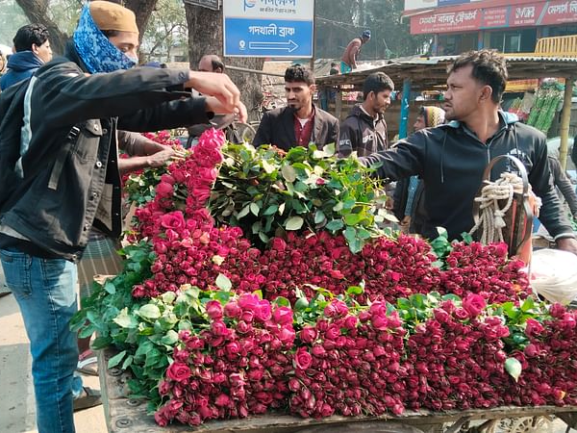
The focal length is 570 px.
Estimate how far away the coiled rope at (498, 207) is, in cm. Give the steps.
Opposite edges: (507, 172), (507, 244)
Physical span ≈ 31.0 cm
Apparent span = 244 − 172 = 72 px
Depth = focal length × physical span ÷ apparent span = 570 × 31.0 ÷ 72 = 245.4 cm
